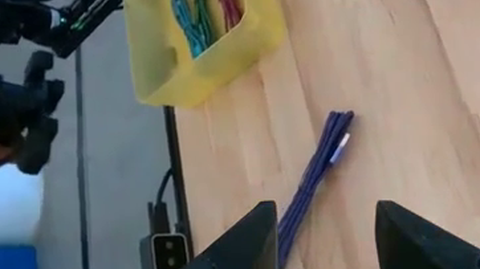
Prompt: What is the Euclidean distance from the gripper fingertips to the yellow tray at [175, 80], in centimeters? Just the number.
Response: 39.1

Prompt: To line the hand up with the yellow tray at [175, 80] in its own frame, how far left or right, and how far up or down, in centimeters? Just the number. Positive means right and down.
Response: [-13.6, 4.3]

